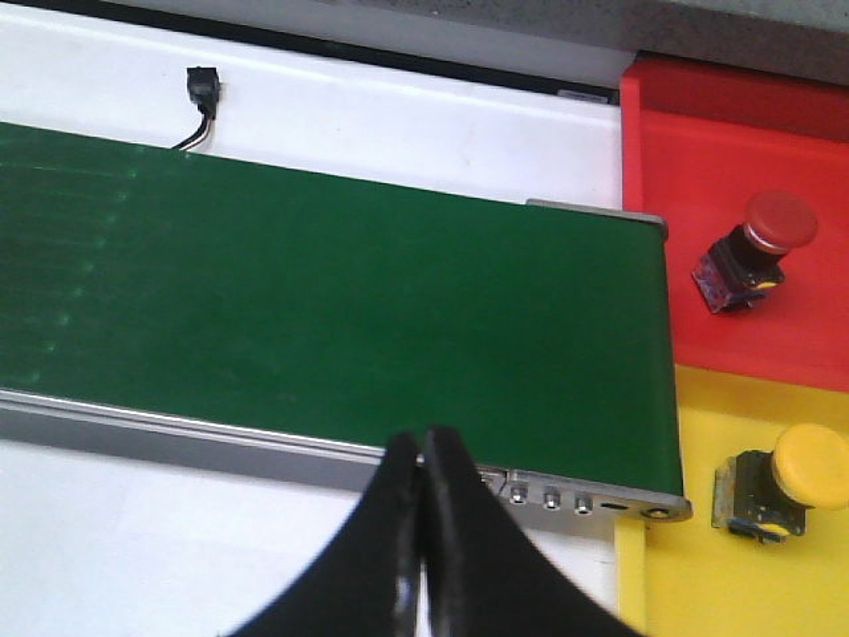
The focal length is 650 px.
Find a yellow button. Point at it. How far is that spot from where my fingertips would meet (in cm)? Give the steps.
Where the fingertips would meet: at (437, 482), depth: about 11.7 cm
Yellow button: at (789, 482), depth: about 28.2 cm
Ahead = object depth - fingertip depth = 28.2 - 11.7 = 16.5 cm
Right of the fingertips: about 15.5 cm
Down from the fingertips: about 4.5 cm
Total distance = sqrt(ahead^2 + right^2 + down^2) = sqrt(16.5^2 + 15.5^2 + 4.5^2) = 23.1 cm
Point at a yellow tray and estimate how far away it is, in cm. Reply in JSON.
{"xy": [717, 584], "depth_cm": 32.7}
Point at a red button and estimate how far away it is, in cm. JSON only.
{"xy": [756, 244], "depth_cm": 36.2}
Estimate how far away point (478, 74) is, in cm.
51.1
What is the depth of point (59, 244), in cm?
32.0
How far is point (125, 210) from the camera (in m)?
0.334
